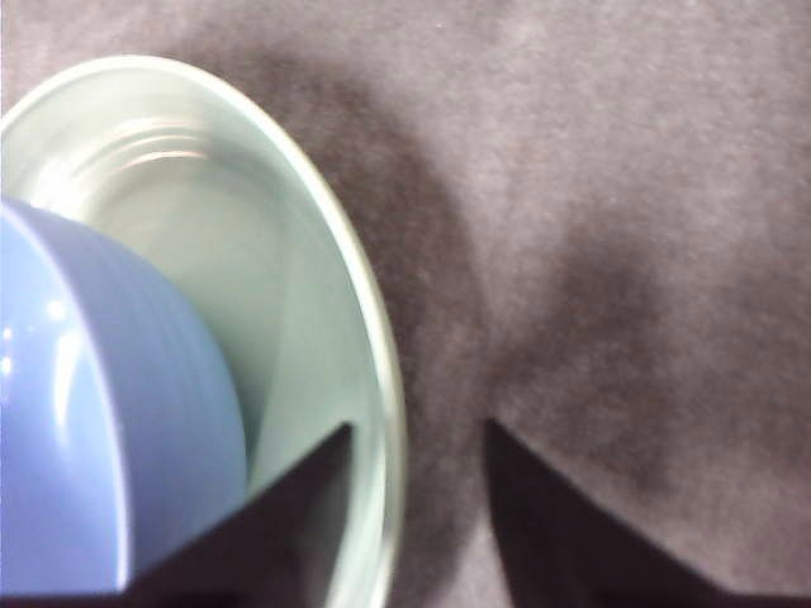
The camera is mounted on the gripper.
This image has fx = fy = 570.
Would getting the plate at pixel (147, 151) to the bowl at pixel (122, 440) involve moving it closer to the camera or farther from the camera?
Closer.

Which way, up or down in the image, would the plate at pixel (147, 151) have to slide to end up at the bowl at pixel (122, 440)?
Down.

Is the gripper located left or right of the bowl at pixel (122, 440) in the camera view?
Right.

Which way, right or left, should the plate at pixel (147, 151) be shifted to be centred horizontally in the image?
Right.

